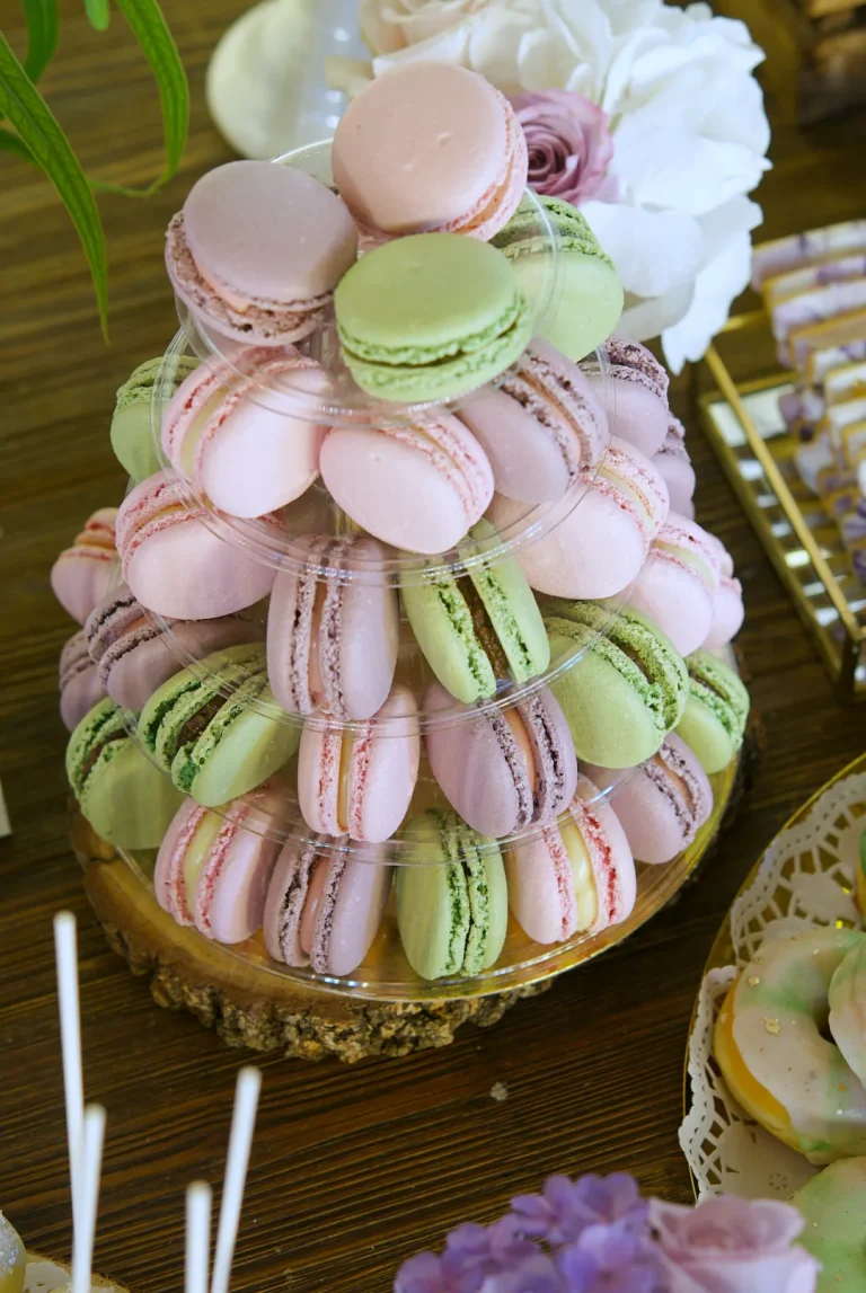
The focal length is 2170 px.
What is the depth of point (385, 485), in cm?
52.7
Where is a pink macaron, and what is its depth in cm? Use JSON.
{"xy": [334, 630], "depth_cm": 56.0}
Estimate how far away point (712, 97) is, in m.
0.712
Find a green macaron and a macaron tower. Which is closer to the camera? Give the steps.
Green macaron: at (430, 317), depth ≈ 50.4 cm
Macaron tower: at (397, 577), depth ≈ 55.8 cm
Depths: 50.4 < 55.8
Closer to the camera: green macaron
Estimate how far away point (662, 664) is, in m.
0.610
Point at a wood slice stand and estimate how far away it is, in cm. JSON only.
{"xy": [272, 993], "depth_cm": 64.7}
